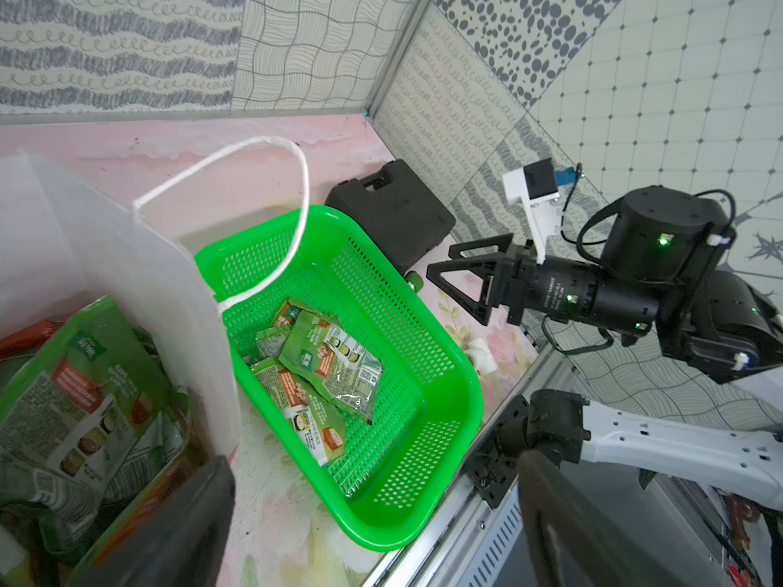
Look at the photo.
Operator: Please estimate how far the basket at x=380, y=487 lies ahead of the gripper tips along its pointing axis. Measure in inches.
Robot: 8.1 inches from the fingertips.
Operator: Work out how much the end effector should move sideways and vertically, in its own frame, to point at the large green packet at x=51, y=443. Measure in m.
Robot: The in-plane displacement from the gripper axis to the large green packet at x=51, y=443 amounts to 0.237 metres left and 0.117 metres down.
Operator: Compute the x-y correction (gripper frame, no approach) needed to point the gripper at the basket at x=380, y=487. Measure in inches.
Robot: The in-plane displacement from the gripper axis to the basket at x=380, y=487 amounts to 0.2 inches right and 12.6 inches down.
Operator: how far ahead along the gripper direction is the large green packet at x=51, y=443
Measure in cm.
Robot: Approximately 10.4 centimetres.
